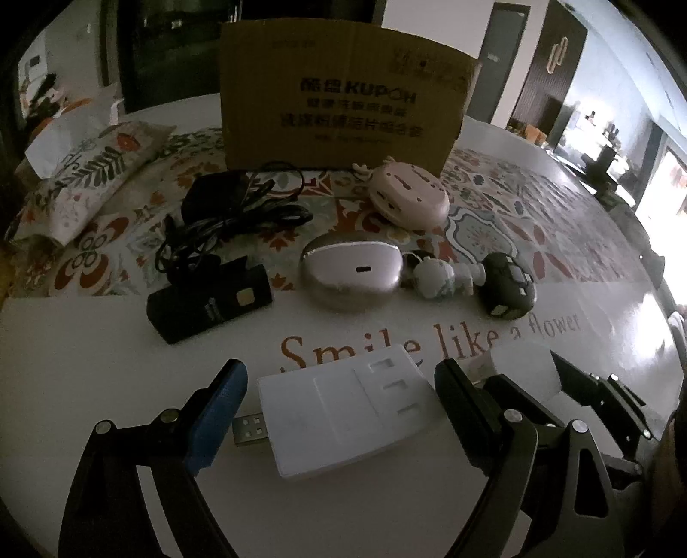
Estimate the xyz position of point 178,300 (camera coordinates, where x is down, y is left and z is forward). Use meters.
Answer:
(0.004, 0.082, 0.115)

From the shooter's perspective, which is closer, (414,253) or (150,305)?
(150,305)

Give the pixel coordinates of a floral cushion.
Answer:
(81, 180)

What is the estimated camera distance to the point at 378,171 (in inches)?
7.57

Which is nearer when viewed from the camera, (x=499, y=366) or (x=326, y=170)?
(x=499, y=366)

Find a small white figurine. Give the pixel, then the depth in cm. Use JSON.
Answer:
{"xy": [437, 279], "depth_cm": 15.2}

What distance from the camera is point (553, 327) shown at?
0.567ft

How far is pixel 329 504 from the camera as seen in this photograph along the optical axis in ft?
0.311

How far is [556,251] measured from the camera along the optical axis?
24.0cm

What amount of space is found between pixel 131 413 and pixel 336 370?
0.119m

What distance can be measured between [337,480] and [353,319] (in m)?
0.090

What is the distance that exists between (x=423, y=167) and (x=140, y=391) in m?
0.306

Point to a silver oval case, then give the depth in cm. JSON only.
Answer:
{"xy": [352, 270], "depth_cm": 14.0}

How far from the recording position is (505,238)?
0.229 m

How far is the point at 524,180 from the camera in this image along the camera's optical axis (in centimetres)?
35.0

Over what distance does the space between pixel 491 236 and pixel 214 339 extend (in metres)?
0.250

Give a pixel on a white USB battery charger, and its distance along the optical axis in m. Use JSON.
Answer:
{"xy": [343, 407], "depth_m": 0.096}

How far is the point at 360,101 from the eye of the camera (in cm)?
18.1

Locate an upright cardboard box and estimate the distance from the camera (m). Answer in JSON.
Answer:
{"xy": [343, 94], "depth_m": 0.174}

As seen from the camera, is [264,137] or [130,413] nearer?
[130,413]

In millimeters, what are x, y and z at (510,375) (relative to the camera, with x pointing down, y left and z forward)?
(46, -93, 117)

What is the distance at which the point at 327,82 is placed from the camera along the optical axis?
16.2 cm
